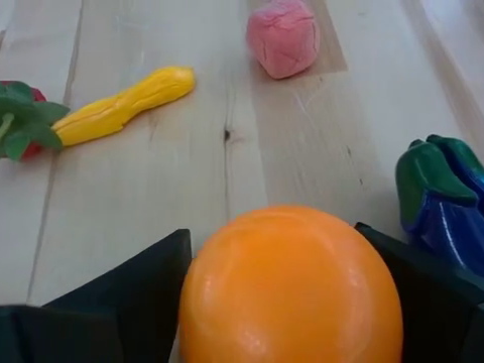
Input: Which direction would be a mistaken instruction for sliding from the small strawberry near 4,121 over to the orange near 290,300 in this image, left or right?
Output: left
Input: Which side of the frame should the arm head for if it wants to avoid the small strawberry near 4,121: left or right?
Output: right
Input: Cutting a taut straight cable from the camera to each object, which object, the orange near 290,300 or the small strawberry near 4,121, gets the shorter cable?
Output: the orange
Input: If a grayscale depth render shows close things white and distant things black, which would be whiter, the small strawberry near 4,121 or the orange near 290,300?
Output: the orange
